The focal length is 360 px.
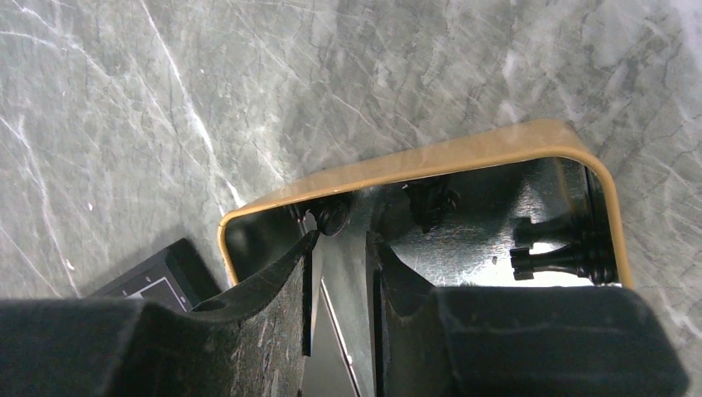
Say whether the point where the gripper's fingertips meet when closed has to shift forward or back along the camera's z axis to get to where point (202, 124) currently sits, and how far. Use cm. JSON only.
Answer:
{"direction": "forward", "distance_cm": 3.0}

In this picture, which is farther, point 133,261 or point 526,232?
point 133,261

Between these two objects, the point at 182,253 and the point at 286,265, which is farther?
the point at 182,253

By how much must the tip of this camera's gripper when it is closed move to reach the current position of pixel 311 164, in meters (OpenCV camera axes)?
(-0.015, -0.033, 0.011)

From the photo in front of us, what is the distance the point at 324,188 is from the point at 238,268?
1.81 inches

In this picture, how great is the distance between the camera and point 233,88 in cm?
16.5

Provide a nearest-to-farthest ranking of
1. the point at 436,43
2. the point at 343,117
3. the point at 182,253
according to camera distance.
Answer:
the point at 436,43 < the point at 343,117 < the point at 182,253

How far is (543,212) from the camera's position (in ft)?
0.406

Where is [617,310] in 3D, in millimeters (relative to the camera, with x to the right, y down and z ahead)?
(25, 11, 33)

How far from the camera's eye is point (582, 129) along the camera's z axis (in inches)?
4.45

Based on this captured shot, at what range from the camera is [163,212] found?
21.3 centimetres

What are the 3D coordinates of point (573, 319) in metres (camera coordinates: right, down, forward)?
(0.020, 0.011, 0.033)

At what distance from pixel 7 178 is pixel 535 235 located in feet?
1.234

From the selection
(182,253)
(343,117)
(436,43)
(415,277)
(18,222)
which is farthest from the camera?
(18,222)

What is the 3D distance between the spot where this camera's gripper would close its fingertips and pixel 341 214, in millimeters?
13

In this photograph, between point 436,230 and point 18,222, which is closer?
point 436,230

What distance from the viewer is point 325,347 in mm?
191

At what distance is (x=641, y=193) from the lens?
0.367 feet

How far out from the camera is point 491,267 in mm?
139

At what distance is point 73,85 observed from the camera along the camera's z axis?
0.700 feet

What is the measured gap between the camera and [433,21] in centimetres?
12.2

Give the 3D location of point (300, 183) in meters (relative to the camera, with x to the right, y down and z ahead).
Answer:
(-0.024, -0.006, 0.150)

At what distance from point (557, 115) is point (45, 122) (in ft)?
0.981

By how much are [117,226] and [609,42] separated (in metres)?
0.279

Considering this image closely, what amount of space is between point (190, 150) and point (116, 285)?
11.6cm

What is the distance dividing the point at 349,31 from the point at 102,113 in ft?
0.546

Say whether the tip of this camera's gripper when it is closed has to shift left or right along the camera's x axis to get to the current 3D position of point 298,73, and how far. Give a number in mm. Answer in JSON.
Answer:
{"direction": "left", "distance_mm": 19}
